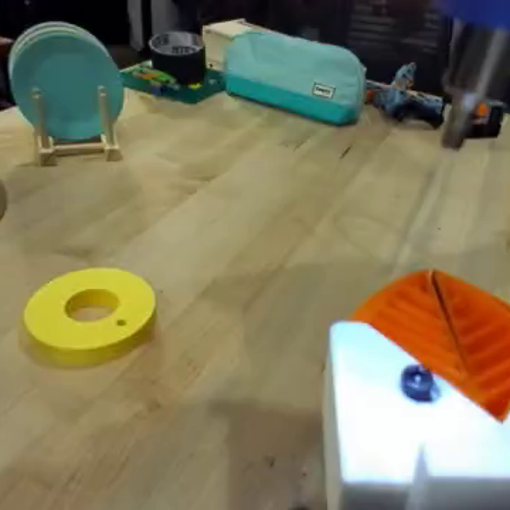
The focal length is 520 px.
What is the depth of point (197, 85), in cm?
81.4
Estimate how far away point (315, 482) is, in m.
0.30
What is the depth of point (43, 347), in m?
0.35
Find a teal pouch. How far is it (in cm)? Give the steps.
Pixel: (299, 75)
Opposite edges: (226, 58), (363, 92)
Size in the image = sqrt((363 - 226)^2 + (92 - 58)^2) = 141 px
Real size ≈ 22.1 cm
Depth = focal length * real size / size in the image = 520 * 22.1 / 141 = 81.5 cm
